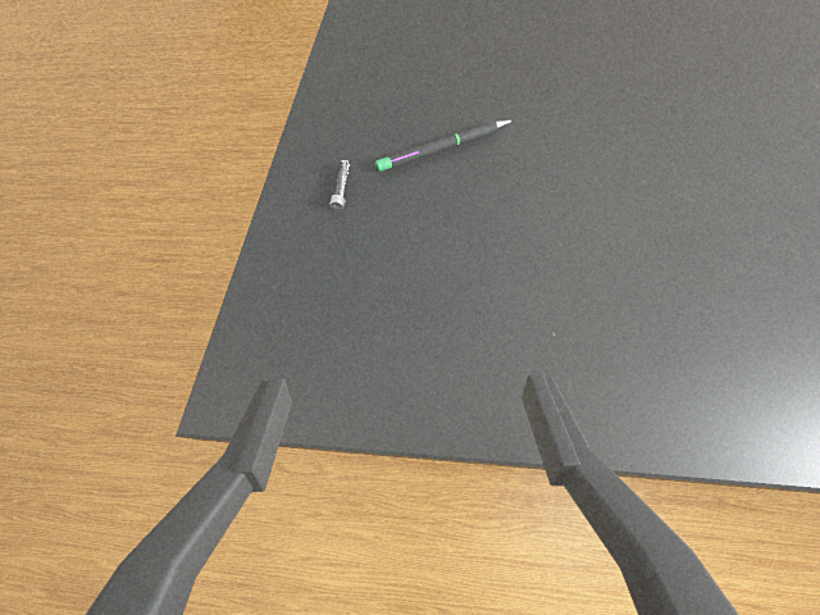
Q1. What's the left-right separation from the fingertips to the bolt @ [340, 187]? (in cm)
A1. Left: 5.7 cm.

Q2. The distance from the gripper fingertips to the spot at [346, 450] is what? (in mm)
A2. 124 mm.

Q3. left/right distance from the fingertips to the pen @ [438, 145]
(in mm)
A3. Right: 33 mm.

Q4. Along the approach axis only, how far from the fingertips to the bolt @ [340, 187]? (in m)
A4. 0.232 m.

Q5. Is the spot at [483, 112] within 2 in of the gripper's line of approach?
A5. Nope.

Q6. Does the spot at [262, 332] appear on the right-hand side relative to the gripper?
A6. Nope.

